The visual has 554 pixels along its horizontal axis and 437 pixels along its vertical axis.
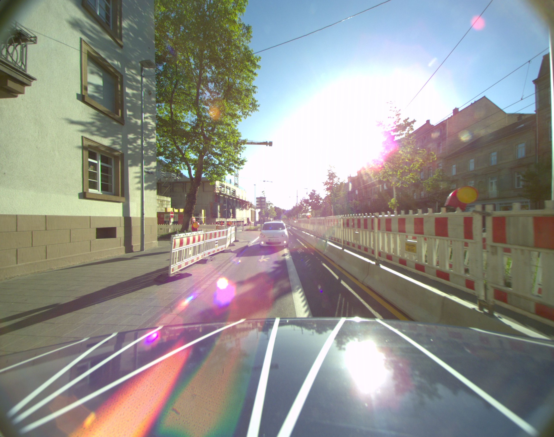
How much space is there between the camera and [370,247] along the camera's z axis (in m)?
4.38

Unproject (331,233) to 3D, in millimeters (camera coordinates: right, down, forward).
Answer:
(2091, 488, 7575)

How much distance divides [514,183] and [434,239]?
35.4 m

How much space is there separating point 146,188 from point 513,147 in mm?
39593

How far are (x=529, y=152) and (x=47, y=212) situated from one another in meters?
40.7

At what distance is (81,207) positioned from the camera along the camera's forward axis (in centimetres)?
638

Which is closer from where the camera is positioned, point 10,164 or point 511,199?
point 10,164

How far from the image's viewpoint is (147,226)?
9422 mm

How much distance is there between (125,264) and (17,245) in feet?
8.13

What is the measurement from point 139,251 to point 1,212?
436 cm

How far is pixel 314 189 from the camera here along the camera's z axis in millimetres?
28505

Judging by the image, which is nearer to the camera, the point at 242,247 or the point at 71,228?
the point at 71,228

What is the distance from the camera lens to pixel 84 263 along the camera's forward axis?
6.41 m

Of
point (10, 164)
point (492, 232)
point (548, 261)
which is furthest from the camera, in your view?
point (492, 232)

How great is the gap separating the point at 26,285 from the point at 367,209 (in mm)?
59930

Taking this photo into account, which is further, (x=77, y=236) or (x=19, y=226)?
(x=77, y=236)

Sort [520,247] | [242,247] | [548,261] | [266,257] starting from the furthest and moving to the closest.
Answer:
[242,247]
[266,257]
[520,247]
[548,261]

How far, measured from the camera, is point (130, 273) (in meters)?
5.81

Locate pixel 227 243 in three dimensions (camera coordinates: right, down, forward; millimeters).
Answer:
(-2464, 1113, 9409)

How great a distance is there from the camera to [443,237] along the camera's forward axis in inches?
98.6

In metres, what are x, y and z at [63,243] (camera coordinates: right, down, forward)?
(-6.42, 0.69, 5.81)

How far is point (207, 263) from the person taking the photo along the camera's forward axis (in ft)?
22.3

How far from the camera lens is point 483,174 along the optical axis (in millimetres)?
27728
